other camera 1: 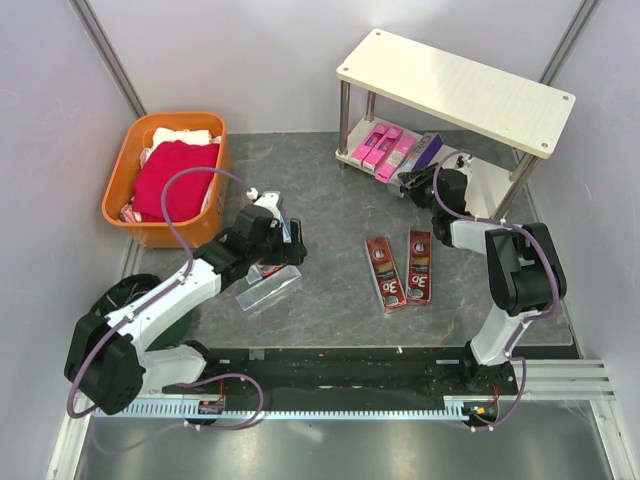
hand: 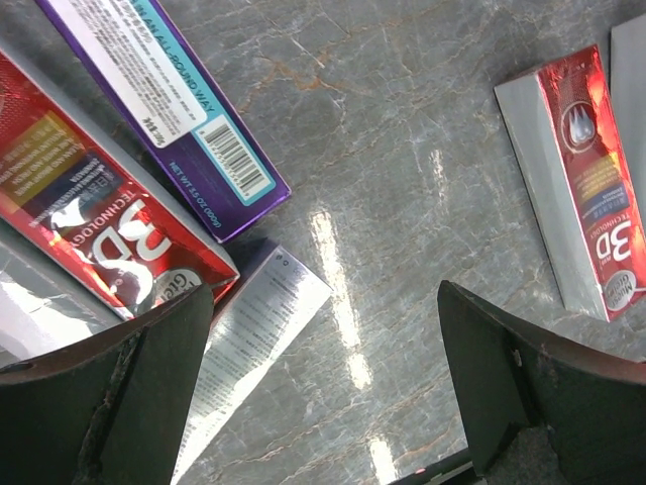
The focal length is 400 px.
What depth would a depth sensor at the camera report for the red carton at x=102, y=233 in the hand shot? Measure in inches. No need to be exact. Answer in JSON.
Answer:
{"value_in": 8}
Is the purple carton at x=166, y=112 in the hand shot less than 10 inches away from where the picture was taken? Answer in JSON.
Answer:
{"value": true}
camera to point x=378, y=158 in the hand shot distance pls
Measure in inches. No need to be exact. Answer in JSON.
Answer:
{"value_in": 11}
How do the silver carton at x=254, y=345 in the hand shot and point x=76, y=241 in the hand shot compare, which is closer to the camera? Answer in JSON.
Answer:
{"value": "point x=76, y=241 in the hand shot"}
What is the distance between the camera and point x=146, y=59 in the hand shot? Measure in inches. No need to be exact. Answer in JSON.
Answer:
{"value_in": 7}
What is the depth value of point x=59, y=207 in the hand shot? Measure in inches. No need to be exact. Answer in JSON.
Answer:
{"value_in": 7}
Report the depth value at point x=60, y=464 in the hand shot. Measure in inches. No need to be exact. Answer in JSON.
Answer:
{"value_in": 3}
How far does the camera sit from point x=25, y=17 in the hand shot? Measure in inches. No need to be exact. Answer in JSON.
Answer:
{"value_in": 8}
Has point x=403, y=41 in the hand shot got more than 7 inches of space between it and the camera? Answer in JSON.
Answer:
{"value": true}
